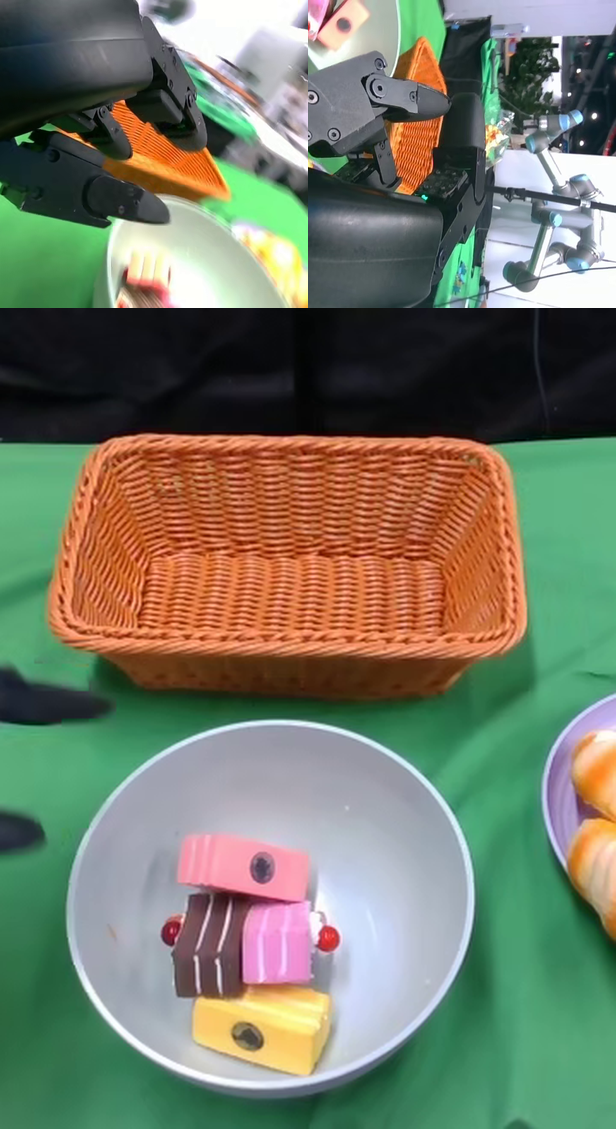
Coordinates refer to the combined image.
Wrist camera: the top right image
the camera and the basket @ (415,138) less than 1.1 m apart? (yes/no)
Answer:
yes
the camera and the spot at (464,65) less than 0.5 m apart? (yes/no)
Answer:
no
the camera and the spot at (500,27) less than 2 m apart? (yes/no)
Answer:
yes
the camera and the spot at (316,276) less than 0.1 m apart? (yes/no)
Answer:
yes
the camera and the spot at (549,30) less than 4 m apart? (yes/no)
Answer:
yes
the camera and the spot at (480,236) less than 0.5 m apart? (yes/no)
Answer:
no
